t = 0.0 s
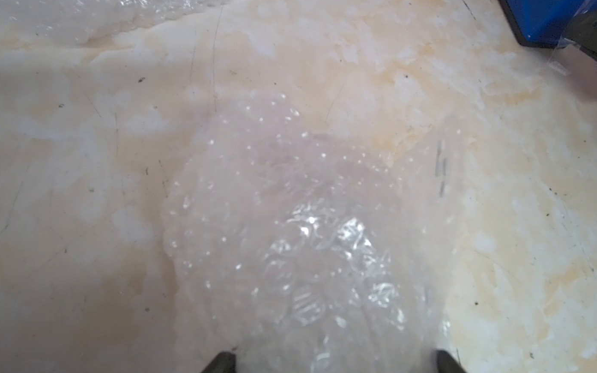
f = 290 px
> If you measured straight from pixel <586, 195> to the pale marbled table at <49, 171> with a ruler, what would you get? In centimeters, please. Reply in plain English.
The straight-line distance between pixel <586, 195> and the pale marbled table at <49, 171> is 36 cm.
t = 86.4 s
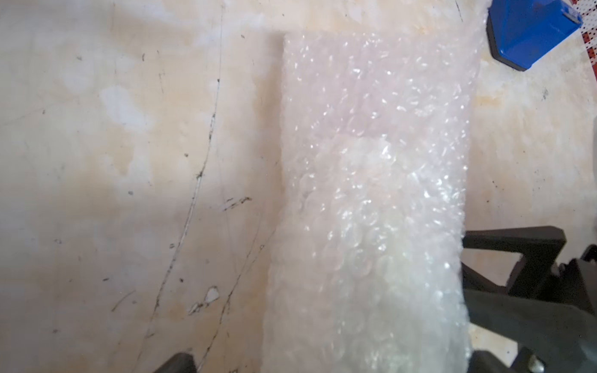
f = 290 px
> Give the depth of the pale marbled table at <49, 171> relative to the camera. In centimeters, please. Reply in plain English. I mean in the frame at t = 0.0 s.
Looking through the camera, the pale marbled table at <49, 171> is about 16 cm away.
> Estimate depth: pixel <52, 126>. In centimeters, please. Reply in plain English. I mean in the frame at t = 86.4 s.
The depth of pixel <52, 126> is 14 cm.
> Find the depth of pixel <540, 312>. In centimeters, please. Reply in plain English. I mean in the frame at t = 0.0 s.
The camera is separated from pixel <540, 312> by 17 cm.
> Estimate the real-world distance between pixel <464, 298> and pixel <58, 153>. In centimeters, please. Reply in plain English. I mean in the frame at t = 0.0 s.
Pixel <464, 298> and pixel <58, 153> are 24 cm apart.
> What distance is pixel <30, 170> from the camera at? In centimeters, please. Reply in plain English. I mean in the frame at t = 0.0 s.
Seen from the camera, pixel <30, 170> lies at a depth of 15 cm.
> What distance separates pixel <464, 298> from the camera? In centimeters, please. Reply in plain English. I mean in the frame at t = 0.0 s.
The camera depth at pixel <464, 298> is 16 cm.
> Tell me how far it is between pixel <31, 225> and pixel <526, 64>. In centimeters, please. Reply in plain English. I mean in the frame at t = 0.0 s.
In the real scene, pixel <31, 225> and pixel <526, 64> are separated by 38 cm, point to point.
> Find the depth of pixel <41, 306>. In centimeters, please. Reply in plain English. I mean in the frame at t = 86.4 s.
Along the camera's viewing axis, pixel <41, 306> is 12 cm out.
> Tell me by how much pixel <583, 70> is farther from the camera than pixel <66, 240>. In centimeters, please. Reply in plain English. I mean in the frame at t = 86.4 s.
Measured from the camera, pixel <583, 70> sits behind pixel <66, 240> by 30 cm.
